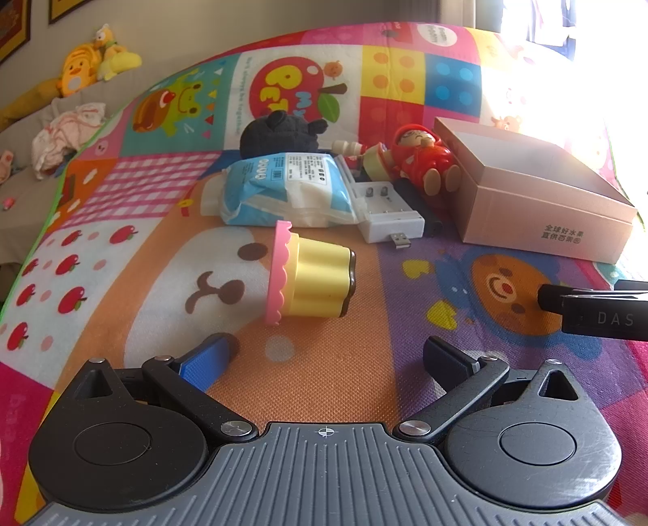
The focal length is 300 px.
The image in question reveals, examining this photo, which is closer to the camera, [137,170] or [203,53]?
[137,170]

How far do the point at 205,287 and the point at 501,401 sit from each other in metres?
0.178

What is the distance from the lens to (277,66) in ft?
1.267

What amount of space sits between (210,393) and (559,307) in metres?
0.209

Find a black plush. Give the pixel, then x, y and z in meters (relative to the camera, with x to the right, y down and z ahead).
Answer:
(280, 134), at (-0.045, -0.136, 0.286)

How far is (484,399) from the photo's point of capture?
0.075 meters

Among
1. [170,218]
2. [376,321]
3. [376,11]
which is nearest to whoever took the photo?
[376,321]

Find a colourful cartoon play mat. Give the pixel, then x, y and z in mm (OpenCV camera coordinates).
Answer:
(344,376), at (10, 54, 142)

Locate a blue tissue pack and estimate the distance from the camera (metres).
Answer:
(284, 190), 0.218 metres

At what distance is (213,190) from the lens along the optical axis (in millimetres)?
307

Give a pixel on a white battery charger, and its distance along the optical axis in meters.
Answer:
[389,215], 0.228 meters

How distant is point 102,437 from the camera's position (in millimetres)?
46

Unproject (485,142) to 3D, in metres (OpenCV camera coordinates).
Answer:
(0.214, -0.166, 0.338)

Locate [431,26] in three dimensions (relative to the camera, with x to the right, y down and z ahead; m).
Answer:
(0.192, -0.432, 0.388)

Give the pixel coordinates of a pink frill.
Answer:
(277, 280)

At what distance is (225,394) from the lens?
133 mm

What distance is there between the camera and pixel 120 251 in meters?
0.223

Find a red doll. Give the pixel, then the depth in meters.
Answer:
(425,158), 0.233 meters

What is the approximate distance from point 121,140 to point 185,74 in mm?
159

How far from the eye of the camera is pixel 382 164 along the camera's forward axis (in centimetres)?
27.6

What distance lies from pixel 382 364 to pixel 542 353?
10.3 cm

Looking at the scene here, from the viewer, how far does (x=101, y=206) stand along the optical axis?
30.8cm
